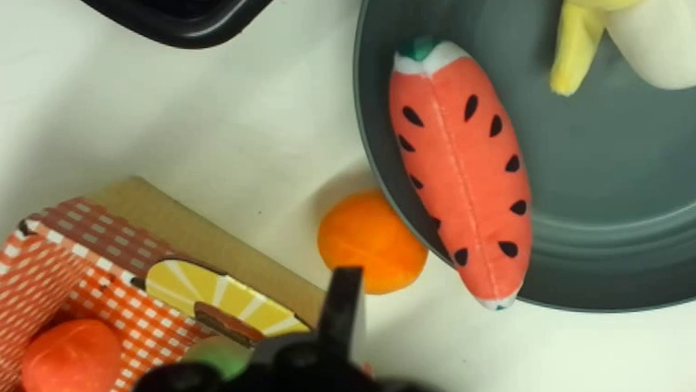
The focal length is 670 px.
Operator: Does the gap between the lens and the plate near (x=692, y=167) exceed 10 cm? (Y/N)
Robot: Y
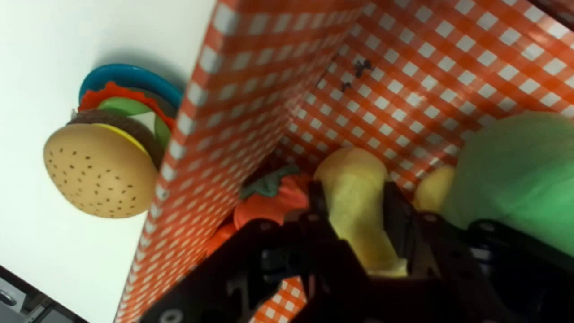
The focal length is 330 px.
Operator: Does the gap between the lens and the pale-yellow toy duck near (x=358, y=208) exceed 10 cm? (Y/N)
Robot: Y
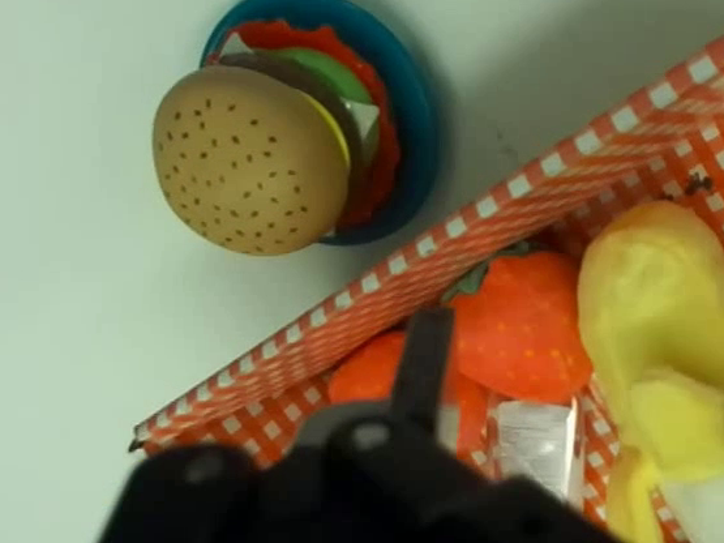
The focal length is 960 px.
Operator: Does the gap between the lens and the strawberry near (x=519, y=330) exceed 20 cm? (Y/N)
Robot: Y
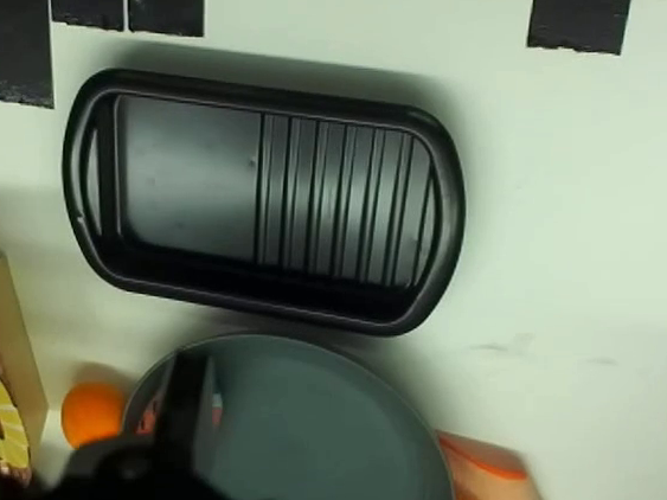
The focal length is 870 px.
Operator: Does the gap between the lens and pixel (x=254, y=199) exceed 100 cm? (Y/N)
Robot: N
